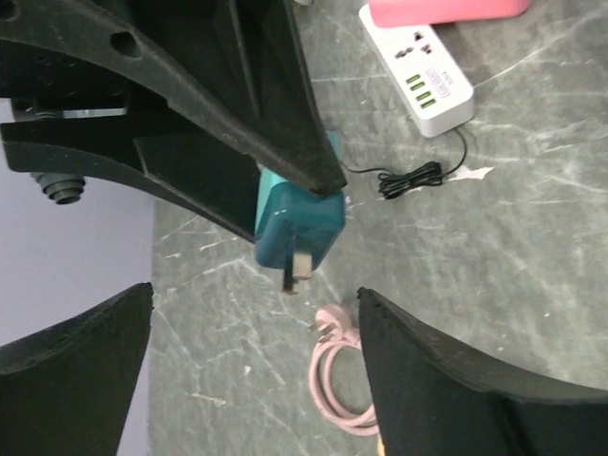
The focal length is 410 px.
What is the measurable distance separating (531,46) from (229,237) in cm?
41.5

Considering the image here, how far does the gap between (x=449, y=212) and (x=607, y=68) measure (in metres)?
0.15

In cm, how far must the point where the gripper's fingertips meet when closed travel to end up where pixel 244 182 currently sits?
5.2

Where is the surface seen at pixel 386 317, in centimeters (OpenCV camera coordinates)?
(2.0, 2.2, 10.2)

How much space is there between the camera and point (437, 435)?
0.07 meters

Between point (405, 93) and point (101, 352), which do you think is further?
point (405, 93)

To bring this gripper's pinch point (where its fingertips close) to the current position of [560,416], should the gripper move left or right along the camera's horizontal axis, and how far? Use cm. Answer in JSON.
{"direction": "right", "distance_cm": 4.2}

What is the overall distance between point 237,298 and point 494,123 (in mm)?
374

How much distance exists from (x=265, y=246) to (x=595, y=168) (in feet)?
0.94

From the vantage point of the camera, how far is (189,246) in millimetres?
658

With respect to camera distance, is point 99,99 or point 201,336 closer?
point 99,99

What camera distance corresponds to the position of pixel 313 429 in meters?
0.45

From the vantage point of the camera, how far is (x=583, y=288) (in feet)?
1.02

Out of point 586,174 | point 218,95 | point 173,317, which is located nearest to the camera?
point 218,95

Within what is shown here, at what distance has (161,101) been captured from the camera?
17.6 cm

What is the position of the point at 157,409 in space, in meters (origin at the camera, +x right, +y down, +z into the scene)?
(-0.246, 0.304, 0.664)

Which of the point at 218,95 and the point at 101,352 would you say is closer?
the point at 101,352

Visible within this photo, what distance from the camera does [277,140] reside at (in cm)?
13.3

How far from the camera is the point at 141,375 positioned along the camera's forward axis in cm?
10.5

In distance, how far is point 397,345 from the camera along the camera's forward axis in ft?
0.29

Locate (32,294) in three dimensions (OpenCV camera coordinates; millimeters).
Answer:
(-415, 101, 595)

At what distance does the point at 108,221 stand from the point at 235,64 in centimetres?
65.4

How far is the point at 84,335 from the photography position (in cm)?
8.2

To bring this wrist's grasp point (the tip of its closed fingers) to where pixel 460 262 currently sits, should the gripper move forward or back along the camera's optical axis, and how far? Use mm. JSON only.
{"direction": "forward", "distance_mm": 222}

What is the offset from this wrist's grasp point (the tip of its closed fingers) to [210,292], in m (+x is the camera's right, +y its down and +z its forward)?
(-0.124, 0.078, 0.457)

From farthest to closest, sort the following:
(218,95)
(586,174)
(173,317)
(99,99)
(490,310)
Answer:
(173,317) → (490,310) → (586,174) → (99,99) → (218,95)

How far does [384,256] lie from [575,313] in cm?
16.5
